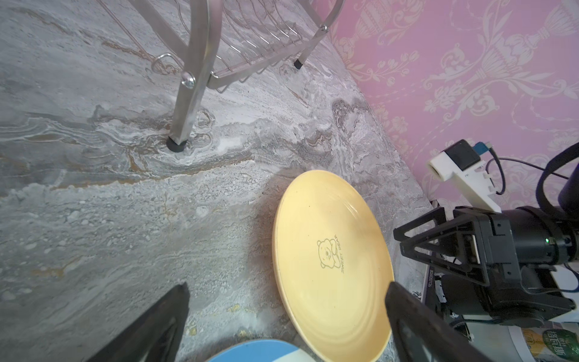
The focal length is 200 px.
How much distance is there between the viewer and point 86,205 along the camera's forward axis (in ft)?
0.460

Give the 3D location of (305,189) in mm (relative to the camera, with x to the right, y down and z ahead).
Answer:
(22, 15, 259)

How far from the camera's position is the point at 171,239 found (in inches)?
6.43

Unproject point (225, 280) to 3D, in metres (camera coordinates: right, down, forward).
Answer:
(-0.053, 0.083, 0.176)

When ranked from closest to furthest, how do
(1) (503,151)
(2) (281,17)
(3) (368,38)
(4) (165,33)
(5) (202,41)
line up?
(5) (202,41) → (4) (165,33) → (2) (281,17) → (1) (503,151) → (3) (368,38)

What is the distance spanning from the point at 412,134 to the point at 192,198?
0.649 m

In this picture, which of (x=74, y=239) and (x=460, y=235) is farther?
(x=460, y=235)

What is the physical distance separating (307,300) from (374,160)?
0.348m

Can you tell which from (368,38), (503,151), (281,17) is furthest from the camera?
(368,38)

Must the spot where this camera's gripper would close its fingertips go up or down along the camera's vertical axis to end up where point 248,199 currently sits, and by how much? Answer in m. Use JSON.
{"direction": "up", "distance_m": 0.028}

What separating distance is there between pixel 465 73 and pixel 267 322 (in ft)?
2.196

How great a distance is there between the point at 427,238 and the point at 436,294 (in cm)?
22.0

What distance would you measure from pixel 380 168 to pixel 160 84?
1.446 ft

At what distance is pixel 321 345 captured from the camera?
187 millimetres

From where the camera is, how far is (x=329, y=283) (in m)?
0.238

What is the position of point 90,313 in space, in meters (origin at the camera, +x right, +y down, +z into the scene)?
(-0.119, 0.077, 0.123)

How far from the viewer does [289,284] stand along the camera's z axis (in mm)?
204

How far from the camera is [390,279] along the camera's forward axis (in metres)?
0.278

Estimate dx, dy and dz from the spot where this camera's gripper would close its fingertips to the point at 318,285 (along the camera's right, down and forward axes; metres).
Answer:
(0.035, 0.062, 0.133)

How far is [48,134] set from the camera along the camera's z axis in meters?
0.143

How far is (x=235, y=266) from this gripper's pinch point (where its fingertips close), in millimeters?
105

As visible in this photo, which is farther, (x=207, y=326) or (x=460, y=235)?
(x=460, y=235)

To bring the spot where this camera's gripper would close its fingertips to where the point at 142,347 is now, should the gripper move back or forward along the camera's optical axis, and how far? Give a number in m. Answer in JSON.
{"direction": "back", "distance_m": 0.030}

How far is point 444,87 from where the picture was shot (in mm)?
536

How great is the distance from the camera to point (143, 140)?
0.590ft

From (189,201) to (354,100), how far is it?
19.27 inches

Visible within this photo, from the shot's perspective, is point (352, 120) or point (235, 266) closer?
point (235, 266)
